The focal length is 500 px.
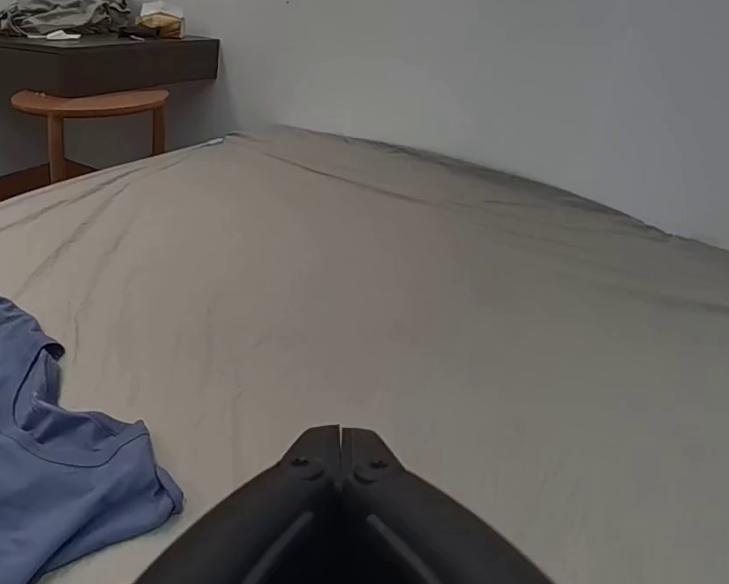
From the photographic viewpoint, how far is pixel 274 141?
4.304 ft

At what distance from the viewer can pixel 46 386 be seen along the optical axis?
17.06 inches

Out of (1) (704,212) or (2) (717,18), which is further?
(1) (704,212)

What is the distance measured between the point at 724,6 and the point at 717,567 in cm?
120.2

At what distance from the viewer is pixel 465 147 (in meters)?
1.323

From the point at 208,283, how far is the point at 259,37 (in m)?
1.103

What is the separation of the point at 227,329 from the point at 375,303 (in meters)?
0.210

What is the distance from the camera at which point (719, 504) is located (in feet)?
1.410

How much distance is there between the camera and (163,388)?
487 mm

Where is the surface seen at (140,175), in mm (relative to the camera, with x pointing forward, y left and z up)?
(967, 472, 237)

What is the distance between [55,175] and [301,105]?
76.6 cm

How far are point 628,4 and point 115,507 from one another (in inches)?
54.05

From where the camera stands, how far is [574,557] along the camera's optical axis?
382 mm

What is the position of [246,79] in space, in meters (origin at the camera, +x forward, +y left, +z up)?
(1.510, 0.385, 0.692)

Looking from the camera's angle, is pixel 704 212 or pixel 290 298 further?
pixel 704 212

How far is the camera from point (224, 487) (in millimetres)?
401

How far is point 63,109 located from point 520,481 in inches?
46.26

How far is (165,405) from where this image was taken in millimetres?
468

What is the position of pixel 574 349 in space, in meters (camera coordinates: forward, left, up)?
(0.663, -0.291, -0.085)

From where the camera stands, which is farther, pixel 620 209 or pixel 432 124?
pixel 432 124

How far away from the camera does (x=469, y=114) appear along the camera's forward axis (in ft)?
4.190

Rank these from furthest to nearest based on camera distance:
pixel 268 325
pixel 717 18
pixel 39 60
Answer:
pixel 39 60
pixel 717 18
pixel 268 325

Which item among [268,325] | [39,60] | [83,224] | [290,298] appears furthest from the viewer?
[39,60]
